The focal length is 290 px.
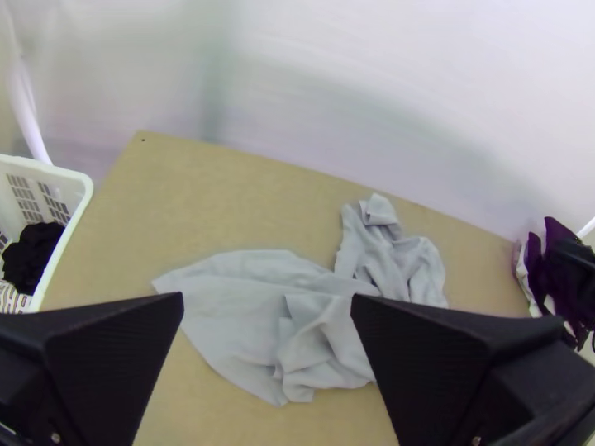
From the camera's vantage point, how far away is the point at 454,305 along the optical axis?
461 mm

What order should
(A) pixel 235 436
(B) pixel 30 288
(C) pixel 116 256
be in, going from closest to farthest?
(A) pixel 235 436 < (C) pixel 116 256 < (B) pixel 30 288

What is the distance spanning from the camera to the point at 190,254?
0.378 metres

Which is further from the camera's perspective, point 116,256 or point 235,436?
point 116,256

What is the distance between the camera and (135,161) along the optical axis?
0.440 metres

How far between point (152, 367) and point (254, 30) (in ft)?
1.653

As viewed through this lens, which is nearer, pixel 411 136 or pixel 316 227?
pixel 316 227

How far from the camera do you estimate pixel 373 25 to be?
385 millimetres

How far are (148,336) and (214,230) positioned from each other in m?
0.349

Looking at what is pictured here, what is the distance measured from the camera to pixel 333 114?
1.776ft

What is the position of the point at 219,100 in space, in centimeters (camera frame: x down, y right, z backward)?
(-25.0, -15.3, -52.4)

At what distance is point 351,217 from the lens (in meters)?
0.502

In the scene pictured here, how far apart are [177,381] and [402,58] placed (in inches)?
23.92

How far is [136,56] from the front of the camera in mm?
418

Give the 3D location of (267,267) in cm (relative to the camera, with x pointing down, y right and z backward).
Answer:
(6.3, -4.2, -40.1)

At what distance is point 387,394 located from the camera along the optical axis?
3.13 inches

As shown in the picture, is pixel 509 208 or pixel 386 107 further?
pixel 509 208

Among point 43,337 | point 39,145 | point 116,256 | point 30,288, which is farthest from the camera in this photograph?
point 39,145

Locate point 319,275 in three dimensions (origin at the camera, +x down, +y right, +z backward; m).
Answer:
(0.077, 0.033, -0.417)

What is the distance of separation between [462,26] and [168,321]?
57.2 cm

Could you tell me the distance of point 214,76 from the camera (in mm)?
478

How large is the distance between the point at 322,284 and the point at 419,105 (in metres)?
0.397

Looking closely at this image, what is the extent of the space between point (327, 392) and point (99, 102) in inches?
28.20
